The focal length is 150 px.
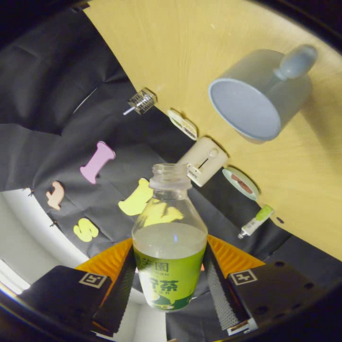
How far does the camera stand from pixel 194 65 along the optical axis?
0.219 meters

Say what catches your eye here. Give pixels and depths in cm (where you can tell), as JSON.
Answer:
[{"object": "cream box", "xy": [206, 160], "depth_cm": 51.2}, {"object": "round dish", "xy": [241, 183]}, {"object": "green-capped tube", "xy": [255, 221], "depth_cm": 53.7}]

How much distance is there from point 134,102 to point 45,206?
1.246 metres

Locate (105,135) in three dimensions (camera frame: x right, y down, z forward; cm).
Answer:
(-40.2, -25.6, 86.2)

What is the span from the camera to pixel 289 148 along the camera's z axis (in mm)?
225

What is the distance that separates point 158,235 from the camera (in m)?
0.092

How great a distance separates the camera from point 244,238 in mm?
769

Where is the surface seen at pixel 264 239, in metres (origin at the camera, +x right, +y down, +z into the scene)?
(0.590, 0.488, 0.737)

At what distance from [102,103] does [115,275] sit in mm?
1058

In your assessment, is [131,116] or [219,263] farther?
[131,116]

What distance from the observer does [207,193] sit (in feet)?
2.637

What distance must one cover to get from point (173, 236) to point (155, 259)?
0.024 meters

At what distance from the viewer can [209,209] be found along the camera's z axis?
0.805 metres

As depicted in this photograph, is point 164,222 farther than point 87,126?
No

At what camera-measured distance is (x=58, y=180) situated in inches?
36.63

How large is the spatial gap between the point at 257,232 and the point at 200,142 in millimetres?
721

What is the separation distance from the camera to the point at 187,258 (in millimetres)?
90

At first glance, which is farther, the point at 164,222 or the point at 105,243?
the point at 105,243
